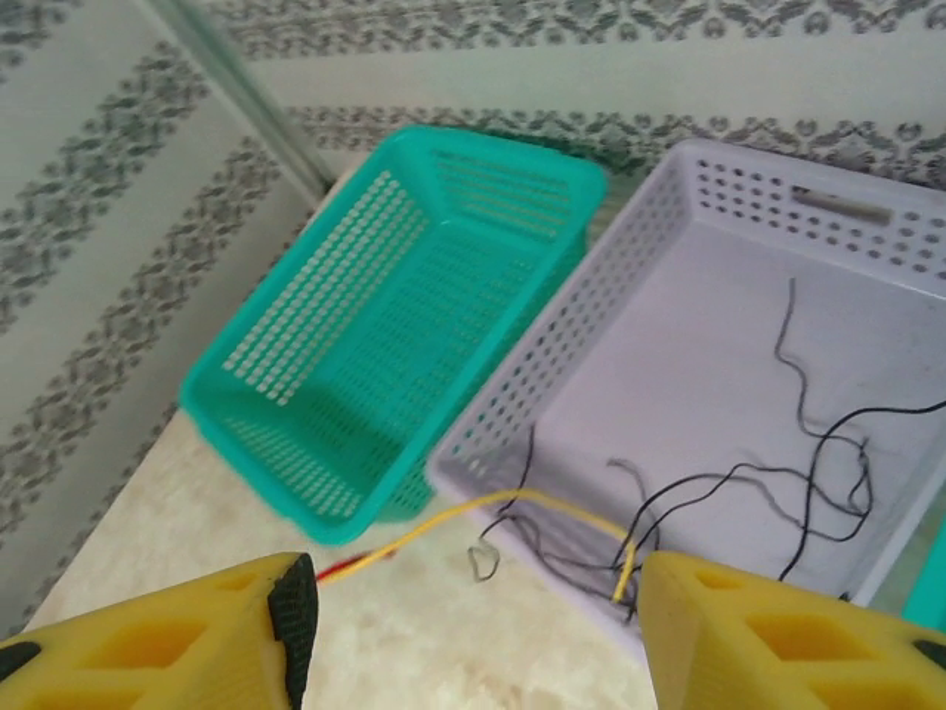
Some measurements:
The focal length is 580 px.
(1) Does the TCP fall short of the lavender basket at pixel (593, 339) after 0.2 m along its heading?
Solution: Yes
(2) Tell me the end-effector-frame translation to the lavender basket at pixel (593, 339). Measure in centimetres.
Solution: Right by 10.2 cm / down by 12.5 cm / forward by 38.2 cm
